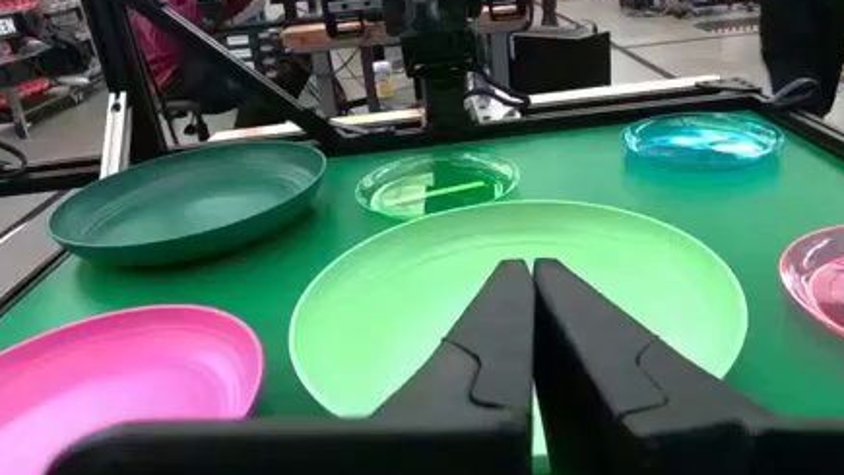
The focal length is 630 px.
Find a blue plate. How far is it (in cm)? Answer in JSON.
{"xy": [699, 140], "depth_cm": 63.0}
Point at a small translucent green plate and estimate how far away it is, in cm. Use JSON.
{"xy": [427, 185], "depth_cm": 60.8}
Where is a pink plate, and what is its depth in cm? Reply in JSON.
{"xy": [150, 363], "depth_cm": 38.2}
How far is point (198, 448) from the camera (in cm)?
3.5
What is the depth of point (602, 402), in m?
0.07
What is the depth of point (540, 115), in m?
0.75
